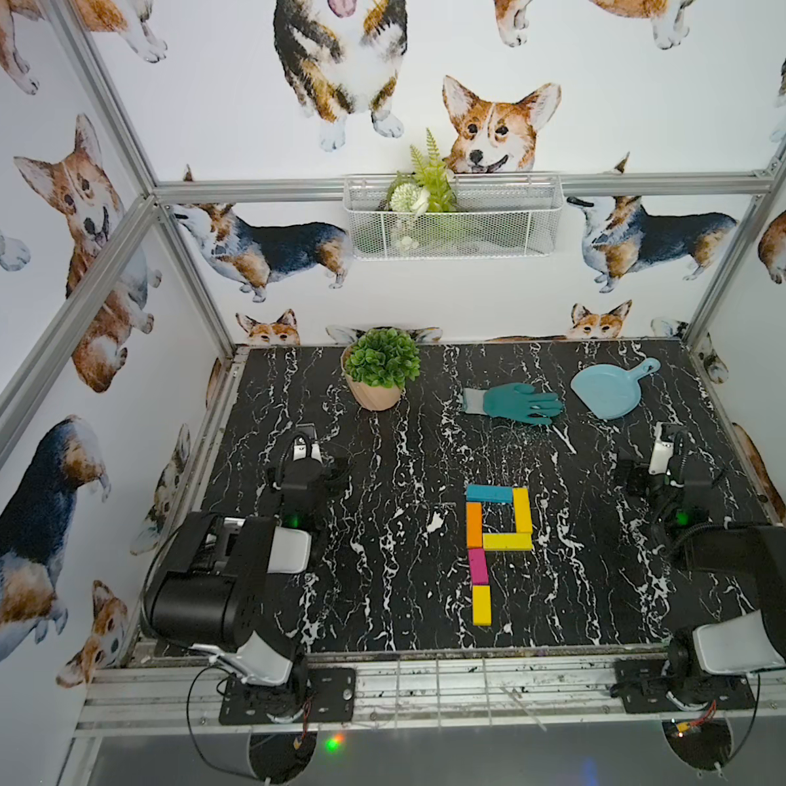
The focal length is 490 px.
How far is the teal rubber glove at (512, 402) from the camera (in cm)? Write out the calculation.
Edges: (462, 394), (561, 409)
Physical size: about 22.8 cm
Size in pixels = sqrt((561 - 462)^2 + (409 - 394)^2) = 100 px
Depth = focal length * physical size / size in pixels = 490 * 22.8 / 100 = 111.7 cm
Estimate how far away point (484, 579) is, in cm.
85.3
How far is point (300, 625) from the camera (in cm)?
82.3
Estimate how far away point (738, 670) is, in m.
0.585
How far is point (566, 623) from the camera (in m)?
0.826
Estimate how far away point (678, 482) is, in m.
0.716
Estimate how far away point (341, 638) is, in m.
0.810
